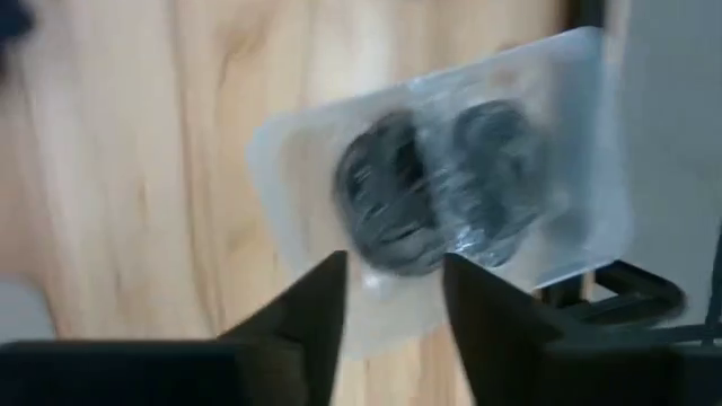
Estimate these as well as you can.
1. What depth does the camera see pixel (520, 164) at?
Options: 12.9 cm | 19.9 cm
19.9 cm
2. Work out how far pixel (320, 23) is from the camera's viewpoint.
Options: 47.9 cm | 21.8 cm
21.8 cm
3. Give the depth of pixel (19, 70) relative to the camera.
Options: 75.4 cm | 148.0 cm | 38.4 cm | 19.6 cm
19.6 cm
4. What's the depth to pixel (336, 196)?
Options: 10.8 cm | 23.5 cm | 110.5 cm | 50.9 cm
23.5 cm
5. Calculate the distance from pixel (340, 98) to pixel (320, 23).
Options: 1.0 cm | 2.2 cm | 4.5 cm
4.5 cm
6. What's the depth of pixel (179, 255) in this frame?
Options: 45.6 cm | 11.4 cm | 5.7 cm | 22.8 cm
22.8 cm
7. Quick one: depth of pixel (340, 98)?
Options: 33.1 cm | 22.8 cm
22.8 cm
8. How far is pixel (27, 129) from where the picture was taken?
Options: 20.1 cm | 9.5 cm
20.1 cm
